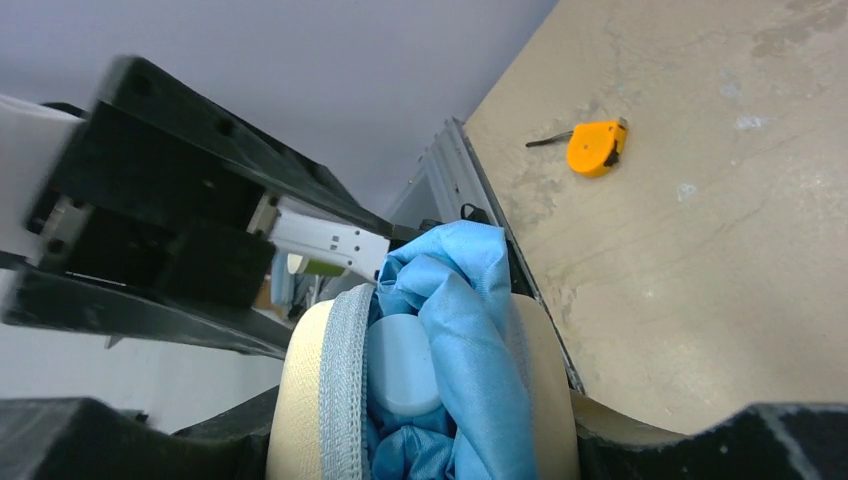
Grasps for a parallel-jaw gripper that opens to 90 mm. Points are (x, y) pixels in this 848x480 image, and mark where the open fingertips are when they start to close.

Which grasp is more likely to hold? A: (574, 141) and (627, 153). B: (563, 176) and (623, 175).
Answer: A

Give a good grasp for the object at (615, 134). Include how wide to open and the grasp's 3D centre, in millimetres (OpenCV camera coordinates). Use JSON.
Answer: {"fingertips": [[581, 187], [614, 116]], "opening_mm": 80, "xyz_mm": [178, -100, 462]}

